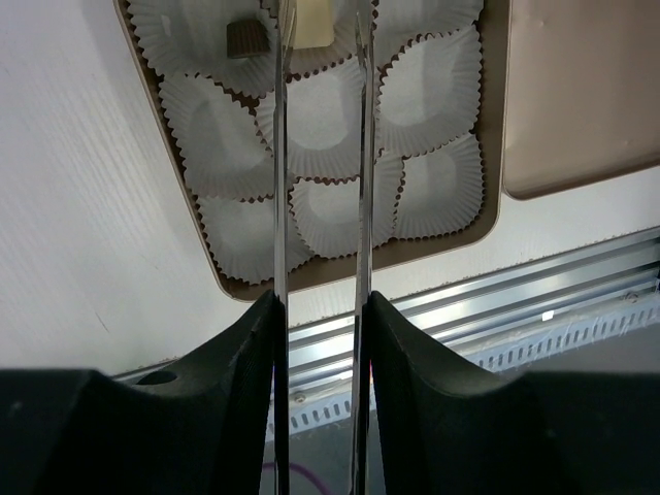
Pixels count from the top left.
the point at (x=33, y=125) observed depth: 23.0 cm
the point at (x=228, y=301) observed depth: 31.7 cm
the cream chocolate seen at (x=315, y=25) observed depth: 21.5 cm
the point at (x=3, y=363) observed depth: 30.1 cm
